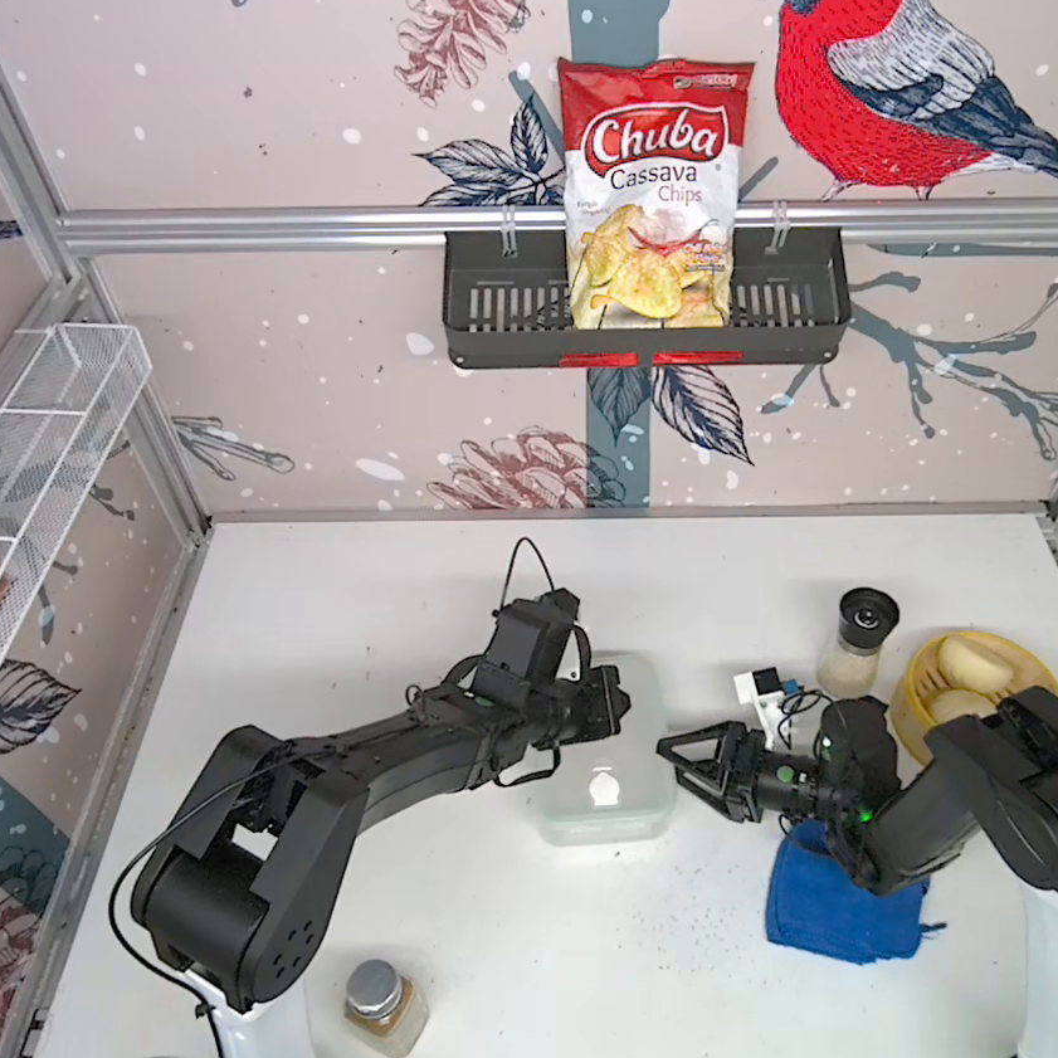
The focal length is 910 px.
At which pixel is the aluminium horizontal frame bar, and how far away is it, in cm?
(106, 228), 95.6 cm
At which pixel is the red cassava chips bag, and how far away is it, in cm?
(651, 149), 86.4 cm
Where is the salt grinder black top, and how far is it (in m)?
(868, 617), 0.977 m
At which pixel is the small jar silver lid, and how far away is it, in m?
(375, 989), 0.740 m
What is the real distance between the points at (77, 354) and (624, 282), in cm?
56.6
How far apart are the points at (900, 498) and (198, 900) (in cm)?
105.8
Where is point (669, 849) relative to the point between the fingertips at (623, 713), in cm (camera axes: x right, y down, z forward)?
4.7, 13.6, -1.6
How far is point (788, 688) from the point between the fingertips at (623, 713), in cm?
17.0
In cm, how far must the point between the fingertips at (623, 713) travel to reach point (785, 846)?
20.8
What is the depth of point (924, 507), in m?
1.275
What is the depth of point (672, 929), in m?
0.879
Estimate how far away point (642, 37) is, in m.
0.850
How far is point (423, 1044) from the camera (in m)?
0.811
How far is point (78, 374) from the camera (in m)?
0.946
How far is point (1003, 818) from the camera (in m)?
0.574
